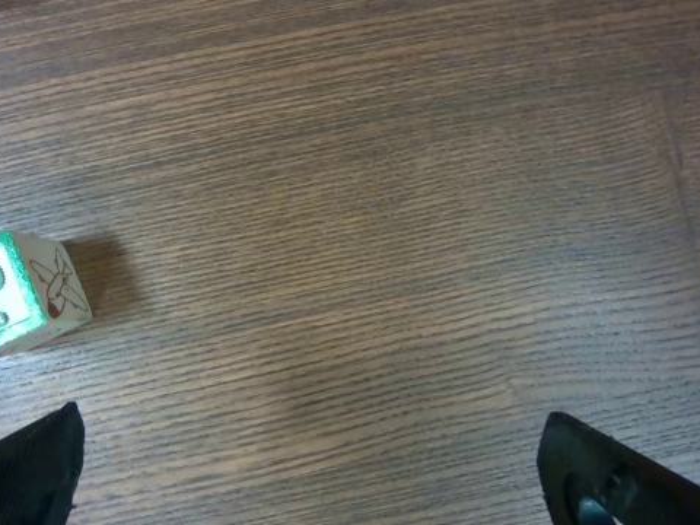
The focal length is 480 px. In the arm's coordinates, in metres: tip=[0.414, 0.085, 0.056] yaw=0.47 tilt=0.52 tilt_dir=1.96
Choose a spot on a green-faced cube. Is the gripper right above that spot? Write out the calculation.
Green-faced cube: at (3, 298)
Where the gripper would land: (303, 380)
Gap right in the picture ≈ -0.086 m
Gap up in the picture ≈ 0.028 m
Picture right, in the arm's axes = (cos(yaw), sin(yaw)) = (cos(0.47), sin(0.47)) = (0.892, 0.453)
Picture up, in the arm's axes = (-sin(yaw), cos(yaw)) = (-0.453, 0.892)
Move = gap right · picture right + gap up · picture up = -0.086 · (0.892, 0.453) + 0.028 · (-0.453, 0.892) = (-0.089, -0.014) m
Target = tip + move = (0.414, 0.085) + (-0.089, -0.014) = (0.325, 0.071) m
Length of the move = √((-0.089)² + (-0.014)²) = 0.090 m
Lined up (within 0.02 m)? 0.090 ≥ 0.02, so no
